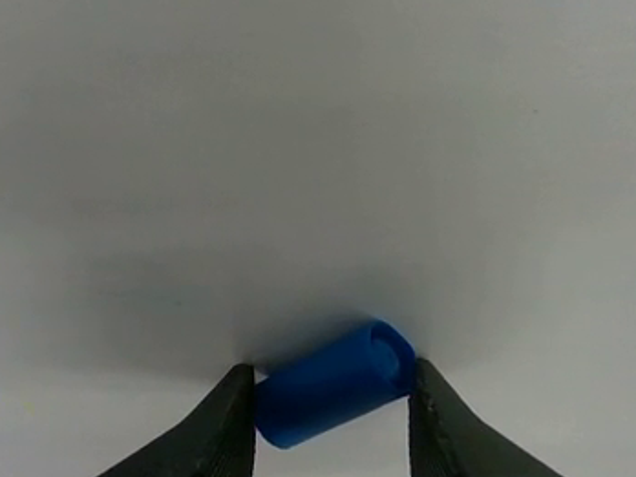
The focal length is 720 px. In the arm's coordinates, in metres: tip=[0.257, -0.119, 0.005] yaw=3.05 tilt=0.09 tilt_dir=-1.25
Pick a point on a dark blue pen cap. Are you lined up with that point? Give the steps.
Dark blue pen cap: at (360, 371)
Spot straight below the gripper: (329, 377)
Error right in the image ≈ 0.007 m
Error up in the image ≈ 0.012 m
Image right, in the arm's axes = (cos(yaw), sin(yaw)) = (cos(3.05), sin(3.05)) = (-0.996, 0.091)
Image up, in the arm's axes = (-sin(yaw), cos(yaw)) = (-0.091, -0.996)
Move = error right × image right + error up × image up = 0.007 × (-0.996, 0.091) + 0.012 × (-0.091, -0.996) = (-0.008, -0.011) m
New position = tip + move = (0.257, -0.119) + (-0.008, -0.011) = (0.249, -0.130) m
Distance to move = √((-0.008)² + (-0.011)²) = 0.014 m
Lined up (within 0.02 m)? 0.014 < 0.02, so yes
